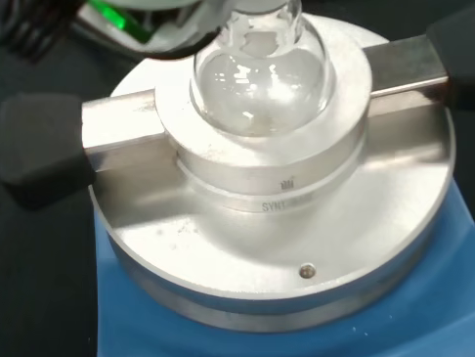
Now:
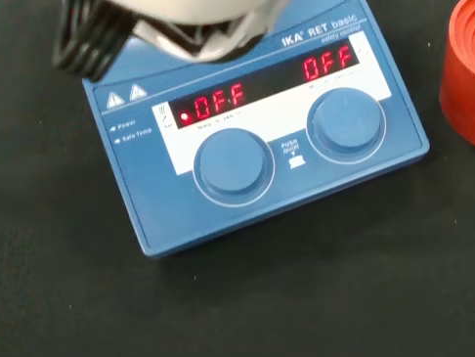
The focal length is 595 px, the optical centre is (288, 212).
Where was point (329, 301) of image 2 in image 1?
out of view
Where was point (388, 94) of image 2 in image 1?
out of view
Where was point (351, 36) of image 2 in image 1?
out of view
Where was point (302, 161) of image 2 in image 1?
out of view
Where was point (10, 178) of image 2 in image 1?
out of view
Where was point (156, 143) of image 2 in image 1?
out of view
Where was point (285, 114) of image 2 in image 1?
out of view
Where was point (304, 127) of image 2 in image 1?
out of view
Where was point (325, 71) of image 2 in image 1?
out of view
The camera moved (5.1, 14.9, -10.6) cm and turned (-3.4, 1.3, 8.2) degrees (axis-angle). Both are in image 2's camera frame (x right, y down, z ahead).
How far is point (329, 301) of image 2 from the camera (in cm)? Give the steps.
Same point in image 1: out of view, so can't triangulate
Depth ≈ 30.8 cm
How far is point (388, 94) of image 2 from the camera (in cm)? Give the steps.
Same point in image 1: out of view, so can't triangulate
Depth ≈ 31.7 cm
